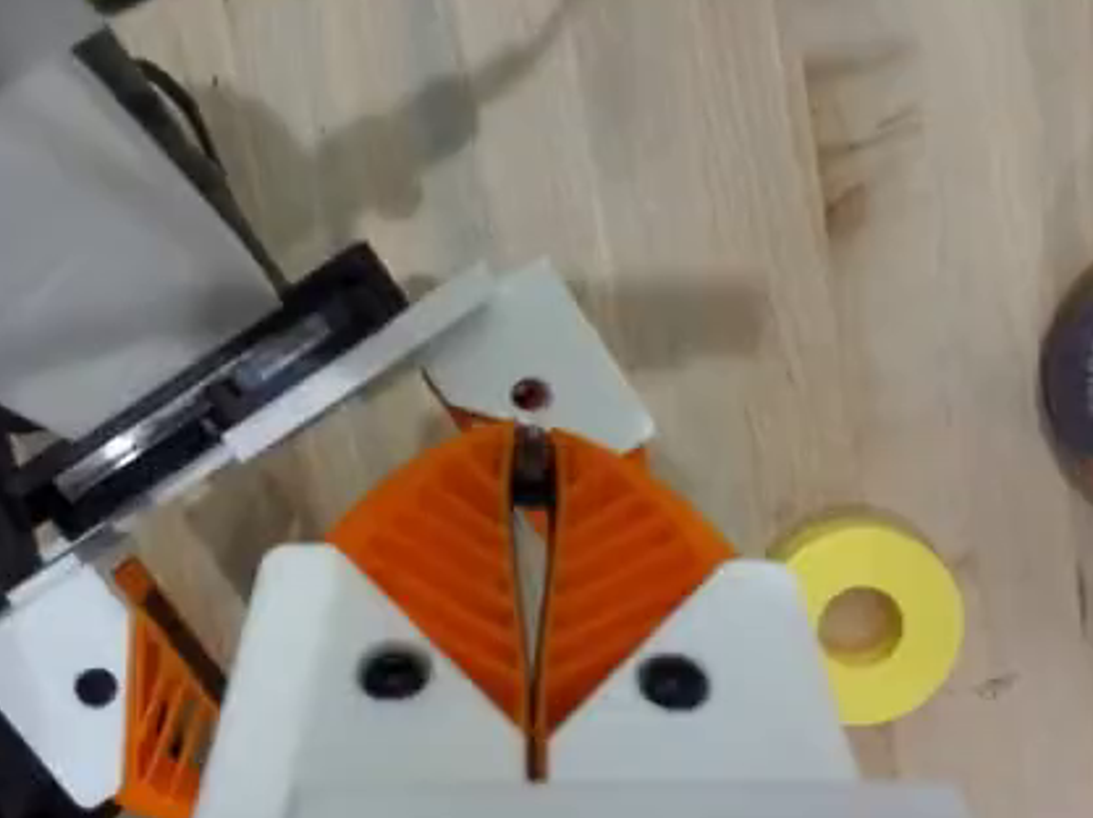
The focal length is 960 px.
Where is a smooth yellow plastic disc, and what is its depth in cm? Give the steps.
Position in the image: (850, 554)
Edge pixels: (842, 518), (921, 703)
Span in the image = √((921 − 842)² + (703 − 518)²) = 201 px
Real span ≈ 9.0 cm
Distance = focal length × real span / span in the image = 960 × 9.0 / 201 = 43.0 cm
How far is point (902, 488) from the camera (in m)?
0.420
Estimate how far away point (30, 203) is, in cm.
15.7
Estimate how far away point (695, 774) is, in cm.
11.4
